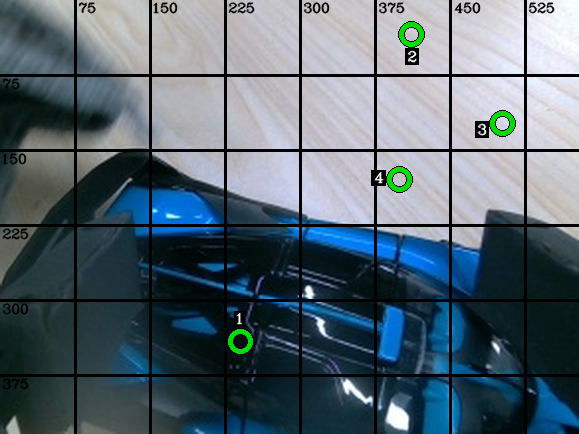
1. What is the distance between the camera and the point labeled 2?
The estimated depth of the point labeled 2 from the camera is 19.8 centimeters.
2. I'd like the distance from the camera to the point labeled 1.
The point labeled 1 appears at a camera distance of 9.2 centimeters.
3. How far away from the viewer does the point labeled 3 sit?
The distance between the lens and the point labeled 3 is 16.6 centimeters.
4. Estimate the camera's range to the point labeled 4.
The depth of the point labeled 4 is 15.4 centimeters.
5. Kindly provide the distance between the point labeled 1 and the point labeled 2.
A straight line from the point labeled 1 to the point labeled 2 would be 16.6 centimeters long.
